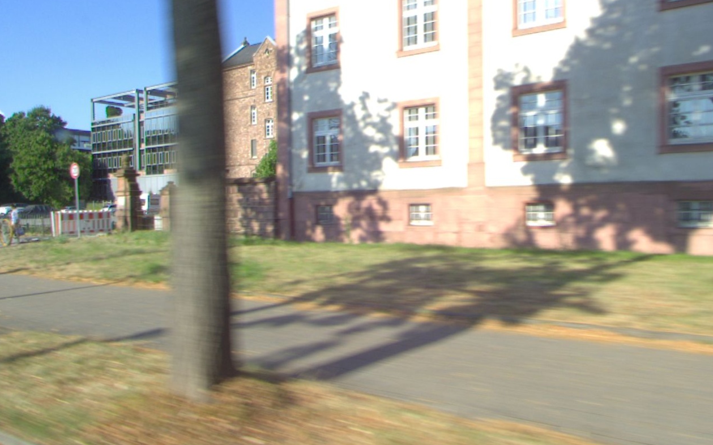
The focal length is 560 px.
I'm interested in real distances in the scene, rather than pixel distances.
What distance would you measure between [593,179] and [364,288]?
8.43 meters

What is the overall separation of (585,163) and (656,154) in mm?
1690

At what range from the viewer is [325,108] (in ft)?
62.5

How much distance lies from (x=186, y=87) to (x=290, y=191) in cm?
1628

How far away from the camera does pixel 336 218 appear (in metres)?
18.9

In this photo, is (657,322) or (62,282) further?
(62,282)

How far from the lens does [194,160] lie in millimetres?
3792

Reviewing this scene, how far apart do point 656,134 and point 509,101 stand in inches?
154

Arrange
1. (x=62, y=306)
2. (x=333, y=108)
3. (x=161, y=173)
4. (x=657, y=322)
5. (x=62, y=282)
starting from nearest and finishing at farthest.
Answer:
(x=657, y=322), (x=62, y=306), (x=62, y=282), (x=333, y=108), (x=161, y=173)

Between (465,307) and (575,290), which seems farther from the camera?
(575,290)

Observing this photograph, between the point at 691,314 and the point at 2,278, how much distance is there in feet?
39.5

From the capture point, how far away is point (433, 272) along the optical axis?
940 cm

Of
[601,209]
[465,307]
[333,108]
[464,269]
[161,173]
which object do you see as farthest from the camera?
[161,173]

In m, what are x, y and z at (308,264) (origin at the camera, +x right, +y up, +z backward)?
(-0.93, -0.80, -11.16)

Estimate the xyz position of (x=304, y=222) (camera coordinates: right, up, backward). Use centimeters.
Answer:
(-178, 0, -1977)

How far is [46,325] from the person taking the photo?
710 cm

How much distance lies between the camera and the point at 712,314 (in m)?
5.79

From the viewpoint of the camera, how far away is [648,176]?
13.0m

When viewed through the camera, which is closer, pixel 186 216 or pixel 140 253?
pixel 186 216

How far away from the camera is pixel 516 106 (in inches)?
590

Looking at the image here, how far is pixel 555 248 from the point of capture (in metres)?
14.3

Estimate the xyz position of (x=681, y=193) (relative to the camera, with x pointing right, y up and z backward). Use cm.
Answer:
(769, 66, -1253)

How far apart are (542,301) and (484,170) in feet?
30.1
